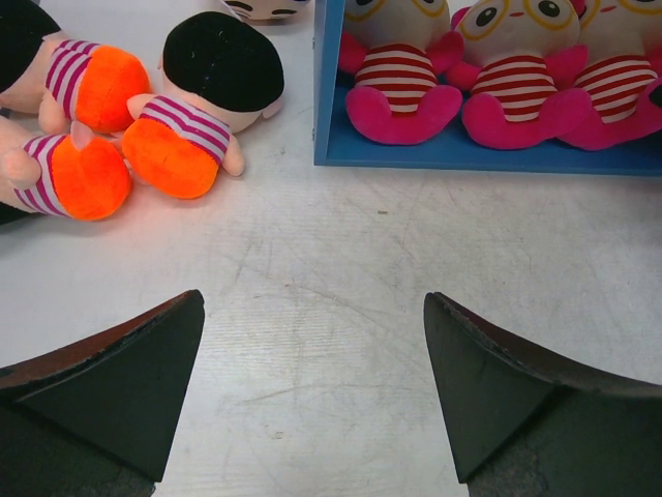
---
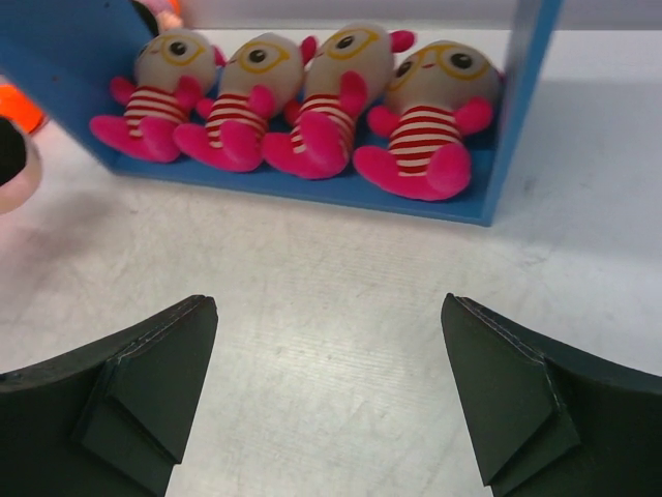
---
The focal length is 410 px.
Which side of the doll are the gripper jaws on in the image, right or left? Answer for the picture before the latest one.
left
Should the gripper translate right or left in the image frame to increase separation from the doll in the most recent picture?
right
